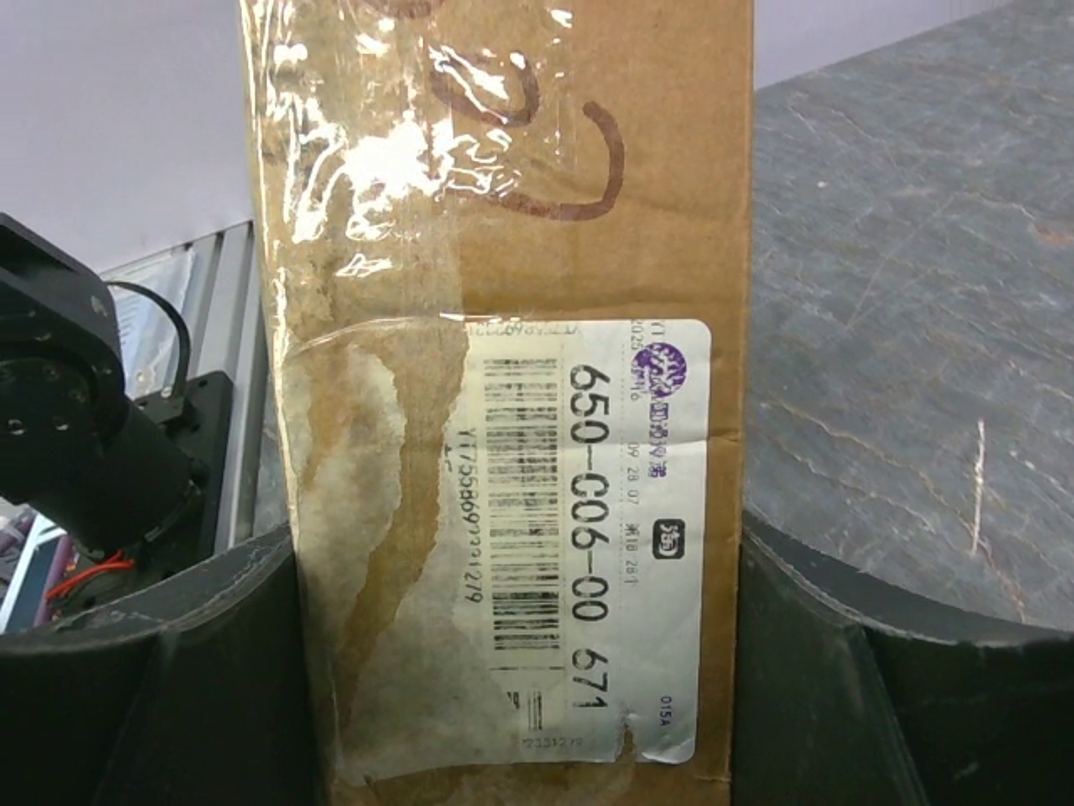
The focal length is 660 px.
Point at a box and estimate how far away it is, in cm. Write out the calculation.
Pixel: (505, 185)
Endpoints: (277, 402), (740, 402)
Size in the image = 740 - 277 = 463 px
True size: about 6.7 cm
Distance from the camera = focal length * true size / size in the image = 660 * 6.7 / 463 = 9.6 cm
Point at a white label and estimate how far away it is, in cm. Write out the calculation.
Pixel: (579, 420)
Endpoints: (574, 760), (578, 323)
Size in the image = sqrt((578 - 574)^2 + (760 - 323)^2) = 437 px
True size: about 6.8 cm
Distance from the camera = focal length * true size / size in the image = 660 * 6.8 / 437 = 10.3 cm
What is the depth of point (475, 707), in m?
0.101
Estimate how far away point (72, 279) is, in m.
0.278
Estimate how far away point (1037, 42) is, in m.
0.467
